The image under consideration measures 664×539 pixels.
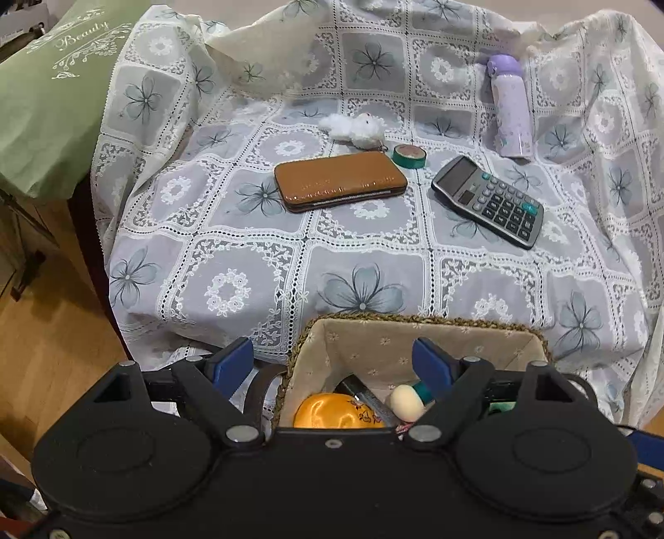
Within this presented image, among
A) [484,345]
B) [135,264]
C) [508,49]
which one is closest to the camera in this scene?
[484,345]

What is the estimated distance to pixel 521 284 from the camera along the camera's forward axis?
25.7 centimetres

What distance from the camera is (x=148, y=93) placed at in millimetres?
314

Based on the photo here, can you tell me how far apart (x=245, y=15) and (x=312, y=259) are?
49.4 centimetres

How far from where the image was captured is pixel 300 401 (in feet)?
0.68

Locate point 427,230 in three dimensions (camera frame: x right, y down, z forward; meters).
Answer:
(0.096, -0.040, 0.308)

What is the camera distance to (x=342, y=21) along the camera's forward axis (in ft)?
1.25

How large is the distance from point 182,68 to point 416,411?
1.774 ft

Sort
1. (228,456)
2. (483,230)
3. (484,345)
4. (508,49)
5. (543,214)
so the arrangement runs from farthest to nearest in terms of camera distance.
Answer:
1. (508,49)
2. (543,214)
3. (483,230)
4. (484,345)
5. (228,456)

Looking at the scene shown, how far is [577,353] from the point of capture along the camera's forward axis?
0.24 meters

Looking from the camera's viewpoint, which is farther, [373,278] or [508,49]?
[508,49]

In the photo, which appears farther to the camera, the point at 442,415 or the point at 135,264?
the point at 135,264

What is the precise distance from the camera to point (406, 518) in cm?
3.7

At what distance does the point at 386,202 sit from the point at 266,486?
324 mm

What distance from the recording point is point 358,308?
25.1 cm

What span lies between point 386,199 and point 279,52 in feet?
1.15

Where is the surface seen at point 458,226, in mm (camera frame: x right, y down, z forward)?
(136, -47, 316)

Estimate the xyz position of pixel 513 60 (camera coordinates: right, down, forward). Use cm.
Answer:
(30.4, -35.4, 36.7)

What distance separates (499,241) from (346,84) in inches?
14.89

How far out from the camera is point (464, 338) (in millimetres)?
247

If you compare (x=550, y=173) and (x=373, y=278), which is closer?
(x=373, y=278)

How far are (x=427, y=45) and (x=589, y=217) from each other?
376 mm

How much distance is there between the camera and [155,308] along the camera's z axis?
250 millimetres
